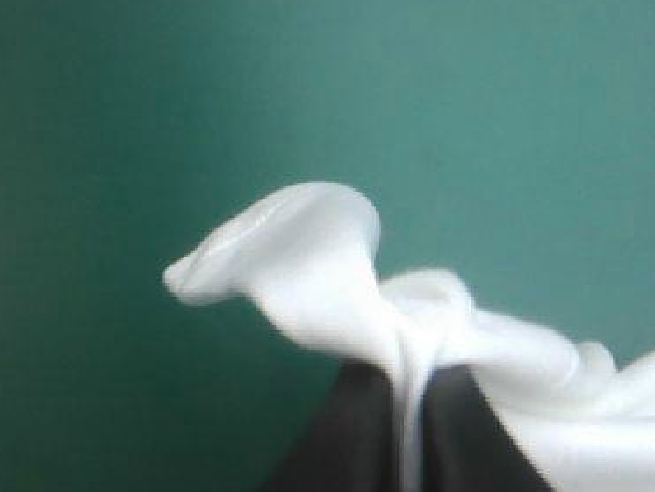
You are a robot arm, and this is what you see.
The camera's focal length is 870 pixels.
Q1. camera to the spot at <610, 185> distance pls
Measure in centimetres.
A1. 34.7

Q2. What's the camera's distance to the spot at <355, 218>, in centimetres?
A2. 34.7

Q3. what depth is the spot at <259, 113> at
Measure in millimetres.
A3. 374

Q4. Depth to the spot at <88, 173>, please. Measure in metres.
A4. 0.374

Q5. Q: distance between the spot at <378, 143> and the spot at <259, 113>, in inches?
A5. 2.1

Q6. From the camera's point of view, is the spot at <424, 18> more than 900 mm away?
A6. no

